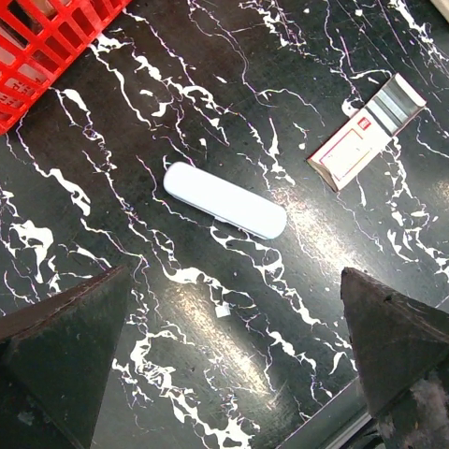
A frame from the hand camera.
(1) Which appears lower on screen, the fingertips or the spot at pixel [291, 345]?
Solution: The spot at pixel [291, 345] is lower in the frame.
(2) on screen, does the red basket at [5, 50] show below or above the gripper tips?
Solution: The red basket at [5, 50] appears above the gripper tips in the camera image.
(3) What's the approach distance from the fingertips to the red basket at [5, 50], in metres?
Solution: The along-axis distance from the fingertips to the red basket at [5, 50] works out to 0.166m.
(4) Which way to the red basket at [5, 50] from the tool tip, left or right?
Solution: Measured against the claw, the red basket at [5, 50] lies left.
